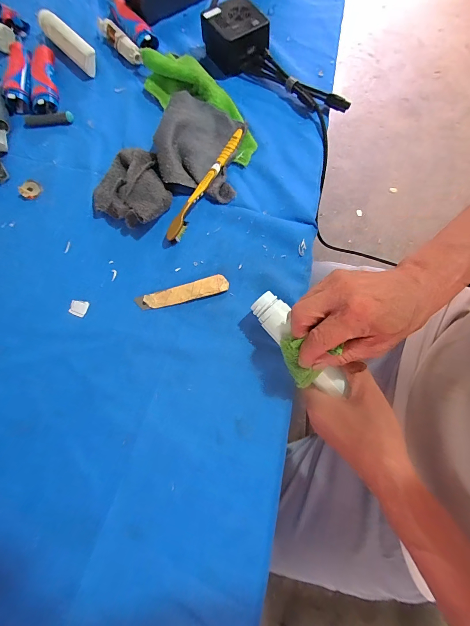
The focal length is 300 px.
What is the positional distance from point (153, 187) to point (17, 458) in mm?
336

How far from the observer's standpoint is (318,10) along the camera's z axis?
0.490 metres

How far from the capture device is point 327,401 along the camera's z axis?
29.3 cm

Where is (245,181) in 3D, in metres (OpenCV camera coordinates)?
(0.014, -0.174, 0.400)

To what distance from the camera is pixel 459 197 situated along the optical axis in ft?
3.459

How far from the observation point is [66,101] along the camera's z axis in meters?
0.442

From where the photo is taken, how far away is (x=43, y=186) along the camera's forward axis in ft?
1.341

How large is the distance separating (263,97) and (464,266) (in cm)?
36.8

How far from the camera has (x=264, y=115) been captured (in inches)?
17.04

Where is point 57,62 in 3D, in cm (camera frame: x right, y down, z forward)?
(-27.8, -39.2, 47.3)

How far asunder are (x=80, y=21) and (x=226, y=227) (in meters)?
0.486

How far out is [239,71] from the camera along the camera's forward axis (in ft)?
1.475

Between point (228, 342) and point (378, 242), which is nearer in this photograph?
point (228, 342)

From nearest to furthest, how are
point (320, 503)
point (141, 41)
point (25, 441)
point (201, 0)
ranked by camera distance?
point (25, 441) → point (320, 503) → point (141, 41) → point (201, 0)

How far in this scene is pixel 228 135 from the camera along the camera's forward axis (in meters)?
0.409

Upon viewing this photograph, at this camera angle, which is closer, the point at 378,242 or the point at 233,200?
the point at 233,200

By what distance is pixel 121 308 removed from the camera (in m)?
0.354

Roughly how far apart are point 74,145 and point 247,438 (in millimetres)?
457

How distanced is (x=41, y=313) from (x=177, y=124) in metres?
0.292

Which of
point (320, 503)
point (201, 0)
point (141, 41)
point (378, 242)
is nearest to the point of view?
point (320, 503)

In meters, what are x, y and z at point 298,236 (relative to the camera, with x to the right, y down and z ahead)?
(0.078, -0.094, 0.371)

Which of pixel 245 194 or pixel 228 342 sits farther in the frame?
pixel 245 194

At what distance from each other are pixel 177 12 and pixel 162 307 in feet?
1.673
